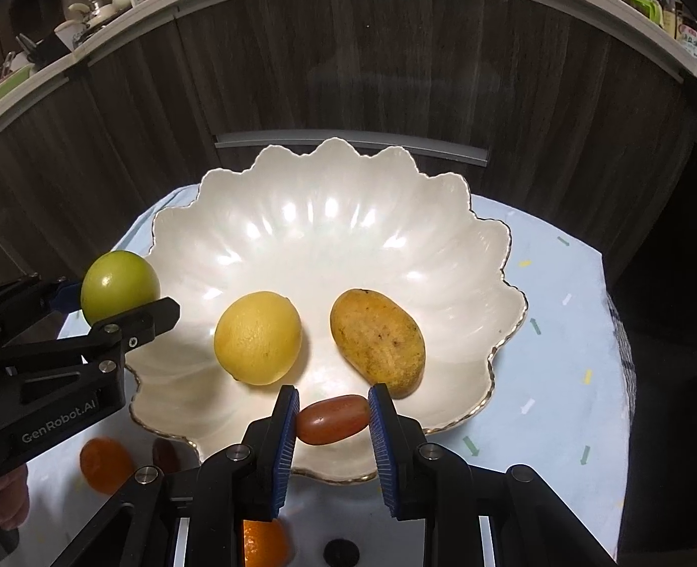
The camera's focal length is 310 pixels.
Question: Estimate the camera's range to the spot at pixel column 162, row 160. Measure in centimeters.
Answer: 68.9 centimeters

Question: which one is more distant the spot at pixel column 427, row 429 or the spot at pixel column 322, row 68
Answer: The spot at pixel column 322, row 68

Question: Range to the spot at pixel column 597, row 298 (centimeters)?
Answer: 22.1 centimeters

